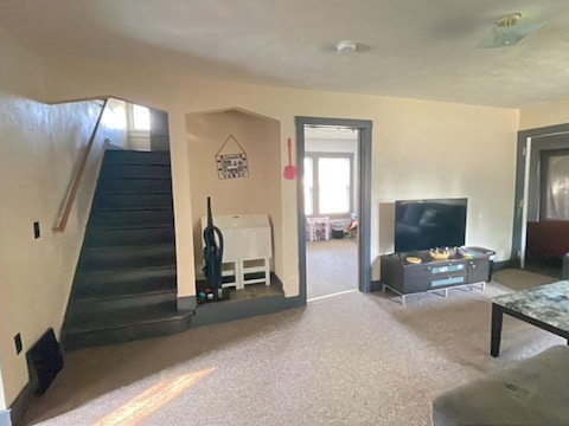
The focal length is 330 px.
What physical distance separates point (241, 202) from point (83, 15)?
8.86ft

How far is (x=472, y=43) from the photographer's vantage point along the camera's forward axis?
214 centimetres

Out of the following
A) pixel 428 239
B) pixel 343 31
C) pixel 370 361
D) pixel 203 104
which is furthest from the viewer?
pixel 428 239

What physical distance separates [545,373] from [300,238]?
2443mm

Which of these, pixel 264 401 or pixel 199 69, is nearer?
pixel 264 401

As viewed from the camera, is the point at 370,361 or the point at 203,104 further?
the point at 203,104

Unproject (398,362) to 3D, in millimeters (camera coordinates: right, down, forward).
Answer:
(886, 1154, 2459)

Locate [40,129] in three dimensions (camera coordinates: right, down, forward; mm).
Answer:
(-1852, -641, 2701)

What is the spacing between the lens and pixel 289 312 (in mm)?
3496

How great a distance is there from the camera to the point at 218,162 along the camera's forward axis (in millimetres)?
4259

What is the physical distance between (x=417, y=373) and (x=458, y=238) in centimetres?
217

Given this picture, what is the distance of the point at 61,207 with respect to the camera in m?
3.06

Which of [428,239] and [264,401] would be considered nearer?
[264,401]

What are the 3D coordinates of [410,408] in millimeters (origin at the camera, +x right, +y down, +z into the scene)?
(781, 1207, 1961)

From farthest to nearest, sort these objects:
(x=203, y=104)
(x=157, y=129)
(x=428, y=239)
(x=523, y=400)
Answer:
(x=157, y=129), (x=428, y=239), (x=203, y=104), (x=523, y=400)

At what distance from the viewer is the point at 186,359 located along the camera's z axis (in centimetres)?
268

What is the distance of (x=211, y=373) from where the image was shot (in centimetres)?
247

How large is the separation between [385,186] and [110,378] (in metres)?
3.26

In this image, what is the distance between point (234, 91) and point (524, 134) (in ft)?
13.1

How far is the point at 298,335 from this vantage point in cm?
298

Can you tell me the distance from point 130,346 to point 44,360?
0.63 metres

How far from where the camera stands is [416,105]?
3.95 m

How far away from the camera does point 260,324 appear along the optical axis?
3244 millimetres
